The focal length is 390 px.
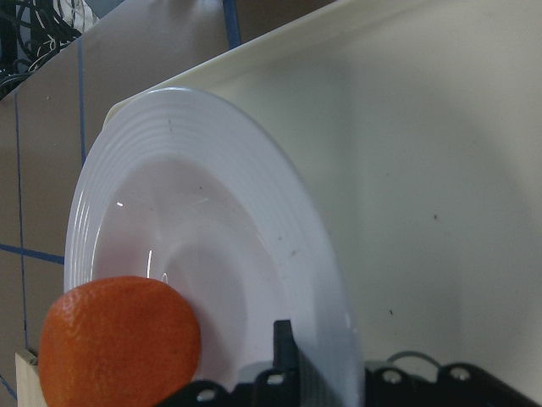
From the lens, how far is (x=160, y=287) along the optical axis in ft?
0.666

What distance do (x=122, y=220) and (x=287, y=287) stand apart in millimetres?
135

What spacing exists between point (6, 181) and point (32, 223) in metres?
0.140

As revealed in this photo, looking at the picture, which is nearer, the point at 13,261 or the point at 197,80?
the point at 197,80

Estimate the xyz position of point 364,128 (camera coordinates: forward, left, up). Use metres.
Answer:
(0.181, -0.042, 0.034)

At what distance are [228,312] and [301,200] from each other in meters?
0.093

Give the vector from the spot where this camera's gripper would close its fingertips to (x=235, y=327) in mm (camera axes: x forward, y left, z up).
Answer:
(28, 29, -2)

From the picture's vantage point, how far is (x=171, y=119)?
0.169 meters

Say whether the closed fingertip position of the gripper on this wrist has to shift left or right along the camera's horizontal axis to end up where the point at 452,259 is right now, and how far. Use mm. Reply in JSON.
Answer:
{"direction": "right", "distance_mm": 60}

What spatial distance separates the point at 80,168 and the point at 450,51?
0.382 metres

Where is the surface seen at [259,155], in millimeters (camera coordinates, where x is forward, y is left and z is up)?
(135, 5, 16)

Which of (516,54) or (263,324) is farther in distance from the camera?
(263,324)

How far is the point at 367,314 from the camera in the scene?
18.2cm

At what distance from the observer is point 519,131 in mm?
139

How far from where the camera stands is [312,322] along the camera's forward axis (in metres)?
0.119

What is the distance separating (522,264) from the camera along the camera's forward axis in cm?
14.0

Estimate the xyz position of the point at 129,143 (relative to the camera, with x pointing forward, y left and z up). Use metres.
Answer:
(0.195, 0.071, 0.030)

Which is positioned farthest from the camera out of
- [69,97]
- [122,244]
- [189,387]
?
[69,97]

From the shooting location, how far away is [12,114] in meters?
0.585

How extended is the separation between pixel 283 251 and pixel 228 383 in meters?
0.097

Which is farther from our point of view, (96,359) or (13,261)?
(13,261)

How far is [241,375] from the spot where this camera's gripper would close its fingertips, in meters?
0.042

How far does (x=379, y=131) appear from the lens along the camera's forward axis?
0.576ft

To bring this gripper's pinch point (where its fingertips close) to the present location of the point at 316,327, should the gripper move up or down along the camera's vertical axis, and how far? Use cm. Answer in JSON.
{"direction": "up", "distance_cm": 2.0}

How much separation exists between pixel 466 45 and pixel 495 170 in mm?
49

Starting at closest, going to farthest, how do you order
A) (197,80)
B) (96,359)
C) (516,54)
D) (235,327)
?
1. (516,54)
2. (96,359)
3. (235,327)
4. (197,80)

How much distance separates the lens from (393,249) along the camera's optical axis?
17.3 centimetres
